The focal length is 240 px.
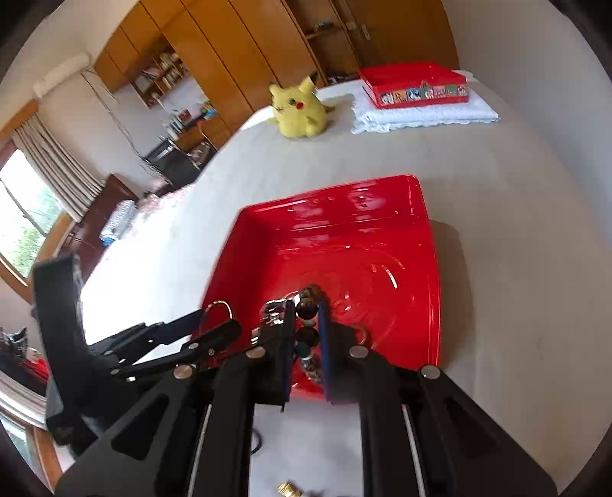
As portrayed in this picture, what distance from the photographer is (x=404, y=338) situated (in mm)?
207

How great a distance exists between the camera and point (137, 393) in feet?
0.284

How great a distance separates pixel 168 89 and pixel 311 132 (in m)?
2.918

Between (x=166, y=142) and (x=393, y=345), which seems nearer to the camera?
(x=393, y=345)

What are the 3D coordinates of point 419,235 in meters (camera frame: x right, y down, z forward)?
(0.137, -0.019, 0.264)

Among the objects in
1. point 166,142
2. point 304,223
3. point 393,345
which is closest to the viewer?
point 393,345

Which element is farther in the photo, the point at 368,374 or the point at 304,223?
the point at 304,223

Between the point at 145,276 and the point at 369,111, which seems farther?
the point at 145,276

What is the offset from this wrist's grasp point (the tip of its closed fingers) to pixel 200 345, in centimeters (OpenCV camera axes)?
(-7.5, 3.0, 1.4)

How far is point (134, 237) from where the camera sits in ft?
5.432

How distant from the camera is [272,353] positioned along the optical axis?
79 millimetres

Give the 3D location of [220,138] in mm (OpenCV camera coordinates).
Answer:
(-924, -1204, 2205)

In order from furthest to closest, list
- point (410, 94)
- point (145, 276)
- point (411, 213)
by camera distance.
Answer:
point (145, 276) > point (410, 94) > point (411, 213)

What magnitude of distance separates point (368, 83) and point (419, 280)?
0.494m

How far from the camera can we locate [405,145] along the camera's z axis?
383 millimetres

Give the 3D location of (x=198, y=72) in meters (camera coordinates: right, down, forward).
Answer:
(-1.017, -1.676, 1.558)

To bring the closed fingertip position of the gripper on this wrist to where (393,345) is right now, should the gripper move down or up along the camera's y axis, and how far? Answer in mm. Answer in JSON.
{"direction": "down", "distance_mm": 57}

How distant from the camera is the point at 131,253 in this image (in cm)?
149.7

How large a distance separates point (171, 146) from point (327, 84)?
152.1 cm

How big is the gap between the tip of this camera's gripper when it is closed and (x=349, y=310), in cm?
13.3

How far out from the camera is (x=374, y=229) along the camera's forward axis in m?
0.299

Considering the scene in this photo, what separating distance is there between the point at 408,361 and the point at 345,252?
157 millimetres

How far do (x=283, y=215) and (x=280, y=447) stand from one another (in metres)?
0.300

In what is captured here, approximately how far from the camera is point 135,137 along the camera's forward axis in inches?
83.54

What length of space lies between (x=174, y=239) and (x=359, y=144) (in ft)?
1.614

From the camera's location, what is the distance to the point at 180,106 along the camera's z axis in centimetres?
239.2

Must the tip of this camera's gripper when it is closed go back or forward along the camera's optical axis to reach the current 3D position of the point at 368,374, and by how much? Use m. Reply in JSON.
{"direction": "back", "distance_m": 0.067}
